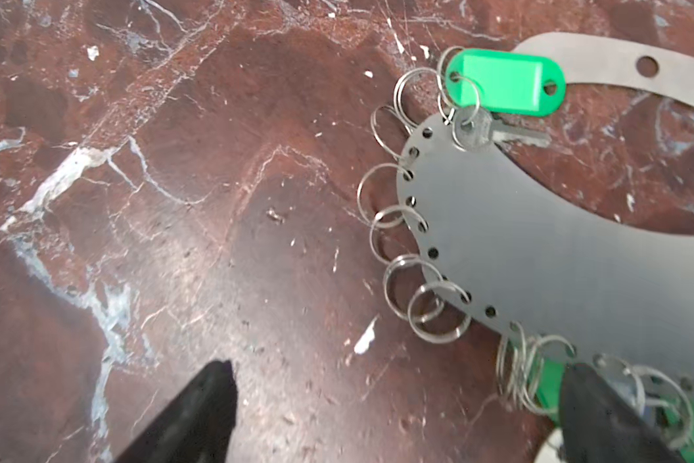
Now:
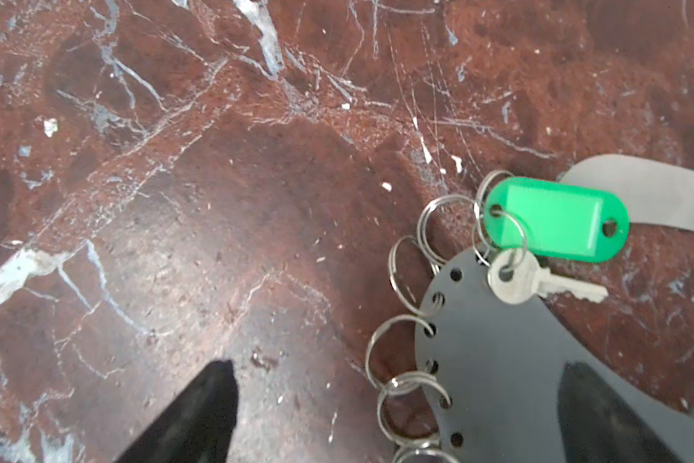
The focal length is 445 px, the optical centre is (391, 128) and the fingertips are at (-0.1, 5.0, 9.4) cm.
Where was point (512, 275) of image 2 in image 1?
[471, 127]
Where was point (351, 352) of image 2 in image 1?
[347, 203]
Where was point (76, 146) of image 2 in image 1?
[115, 65]
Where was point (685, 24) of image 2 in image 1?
out of view
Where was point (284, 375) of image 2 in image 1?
[294, 224]
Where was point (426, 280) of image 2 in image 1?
[403, 140]
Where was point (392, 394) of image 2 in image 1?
[381, 228]
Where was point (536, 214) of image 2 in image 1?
[488, 78]
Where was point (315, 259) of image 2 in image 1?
[314, 134]
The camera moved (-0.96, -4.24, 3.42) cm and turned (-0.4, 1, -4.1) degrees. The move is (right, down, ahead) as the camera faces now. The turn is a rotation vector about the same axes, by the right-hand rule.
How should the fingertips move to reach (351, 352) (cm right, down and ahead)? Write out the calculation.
In image 1: (347, 203)
Lens distortion: small
Without the rotation = (347, 203) rotated by (0.4, -1, 4.1) degrees = (334, 196)
Disparity in y = 196 - 352 = -156 px
Pixels from centre = 196 - 128 = 68 px
Depth = (focal length * move down - pixels from centre * move ahead) / disparity = (445 * (-4.24) - 68 * 3.42) / (-156) = (-1886.8 - 232.56) / (-156) = -2119.36 / (-156) = 13.6 cm
Right of the camera ≈ -1.2 cm
Down from the camera ≈ 6.4 cm
Offset = (right, down, depth) - fingertips = (-1.2, 6.4, 13.6) - (-0.1, 5.0, 9.4) = (-1.1, 1.4, 4.2) cm
Is that point where the fingertips would close? no
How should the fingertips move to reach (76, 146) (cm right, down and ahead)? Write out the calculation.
In image 1: (115, 65)
Lens distortion: small
Without the rotation = (115, 65) rotated by (0.4, -1, 4.1) degrees = (109, 41)
Disparity in y = 41 - 146 = -105 px
Pixels from centre = 41 - 128 = -87 px
Depth = (focal length * move down - pixels from centre * move ahead) / disparity = (445 * (-4.24) - (-87) * 3.42) / (-105) = (-1886.8 - (-297.54)) / (-105) = -1589.26 / (-105) = 15.1 cm
Right of the camera = (x - centre x) * depth / focal length = (76 - 391) * 15.1 / 445 = -10.7 cm
Down from the camera = (y - centre y) * depth / focal length = (146 - 128) * 15.1 / 445 = 0.6 cm
Offset = (right, down, depth) - fingertips = (-10.7, 0.6, 15.1) - (-0.1, 5.0, 9.4) = (-10.6, -4.4, 5.7) cm
Is that point where the fingertips would close? no
